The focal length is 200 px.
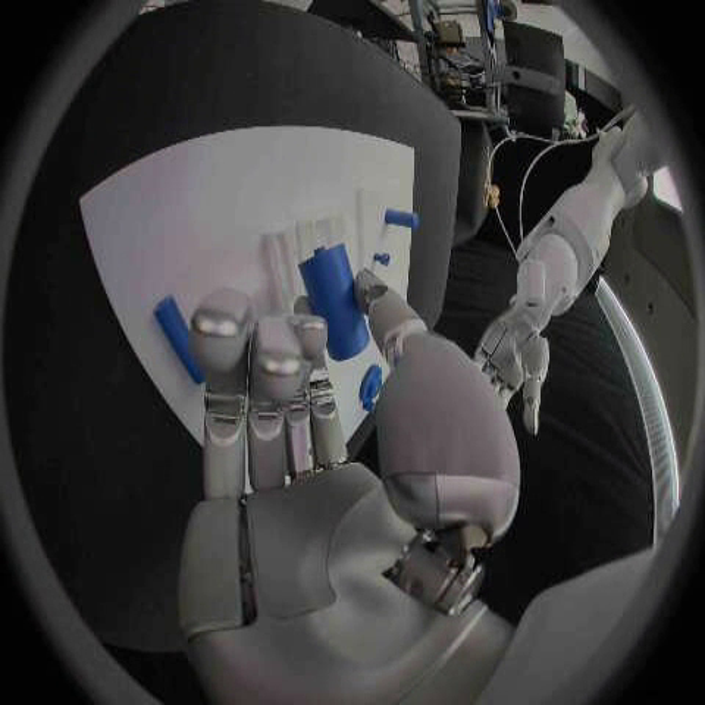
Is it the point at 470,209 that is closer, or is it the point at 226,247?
the point at 226,247

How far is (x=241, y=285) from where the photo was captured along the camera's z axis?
13.0 cm

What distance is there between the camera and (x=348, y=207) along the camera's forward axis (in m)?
0.183

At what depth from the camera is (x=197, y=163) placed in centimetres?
7.8

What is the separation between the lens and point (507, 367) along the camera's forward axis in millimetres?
232

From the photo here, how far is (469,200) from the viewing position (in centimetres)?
100.5

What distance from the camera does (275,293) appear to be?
0.509 ft

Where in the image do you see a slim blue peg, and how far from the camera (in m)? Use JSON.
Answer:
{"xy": [172, 337], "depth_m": 0.092}

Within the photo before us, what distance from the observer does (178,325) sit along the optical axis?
0.095m

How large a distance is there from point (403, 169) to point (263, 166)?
0.716ft

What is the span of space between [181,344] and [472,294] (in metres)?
1.828

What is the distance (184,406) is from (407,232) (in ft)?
1.146

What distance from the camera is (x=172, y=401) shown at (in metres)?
0.109

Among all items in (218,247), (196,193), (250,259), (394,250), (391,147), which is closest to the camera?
(196,193)

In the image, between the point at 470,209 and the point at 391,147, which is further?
the point at 470,209

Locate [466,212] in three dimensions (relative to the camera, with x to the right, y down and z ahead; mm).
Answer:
(793, -744, 1051)

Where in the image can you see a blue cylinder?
[334, 301]

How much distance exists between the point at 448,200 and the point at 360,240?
16.69 inches

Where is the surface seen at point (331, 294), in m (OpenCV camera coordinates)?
(-0.010, -0.029, 0.124)
